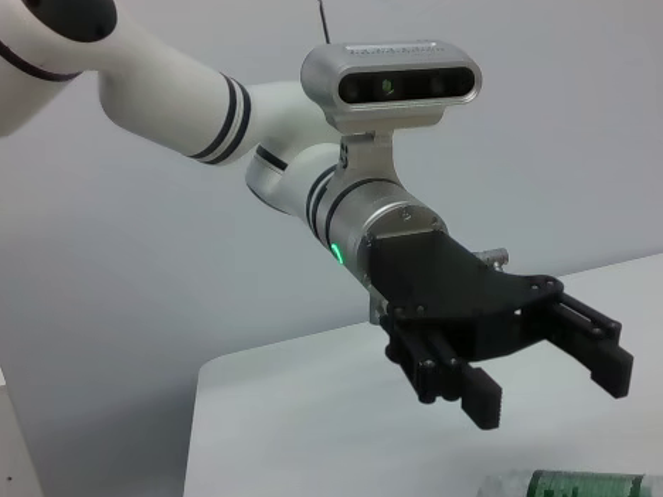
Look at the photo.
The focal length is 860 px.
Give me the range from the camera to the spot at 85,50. 0.479 m
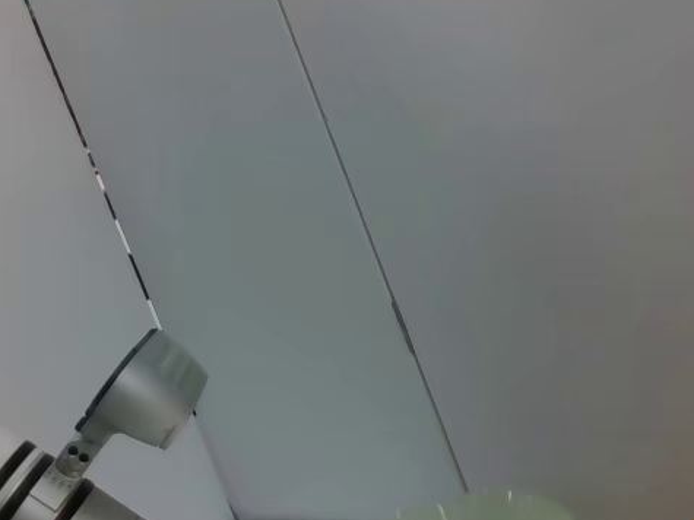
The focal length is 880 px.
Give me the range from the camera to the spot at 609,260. 0.581 m
